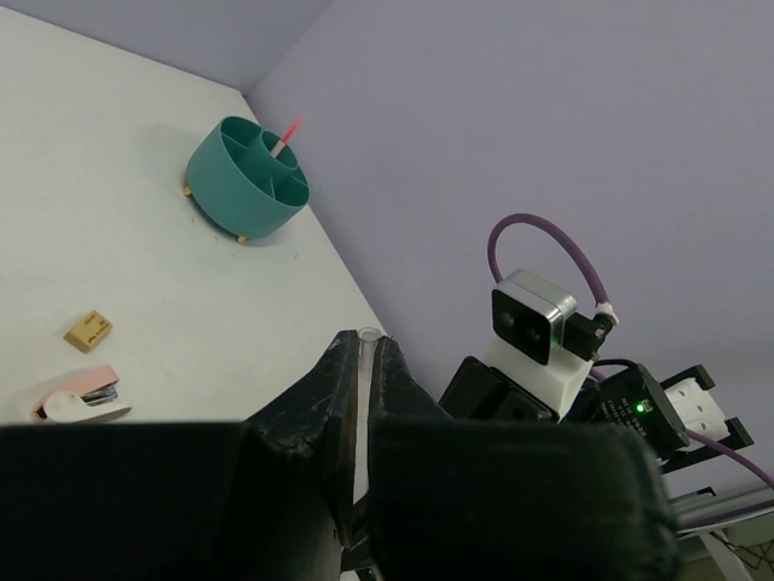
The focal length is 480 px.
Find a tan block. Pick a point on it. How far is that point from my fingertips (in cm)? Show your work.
Where the fingertips would meet: pixel (367, 348), depth ~ 14.9 cm
Tan block: pixel (87, 329), depth ~ 39.6 cm
Forward = object depth - fingertip depth = 39.6 - 14.9 = 24.7 cm
Right of the fingertips ~ -24.6 cm
Down from the fingertips ~ 1.3 cm
Distance = sqrt(forward**2 + right**2 + down**2) = sqrt(24.7**2 + (-24.6)**2 + 1.3**2) = 34.9 cm
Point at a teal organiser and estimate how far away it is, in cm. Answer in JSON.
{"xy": [249, 182], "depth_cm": 55.7}
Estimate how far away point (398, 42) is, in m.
0.780
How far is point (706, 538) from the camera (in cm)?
71.0
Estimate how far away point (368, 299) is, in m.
0.870
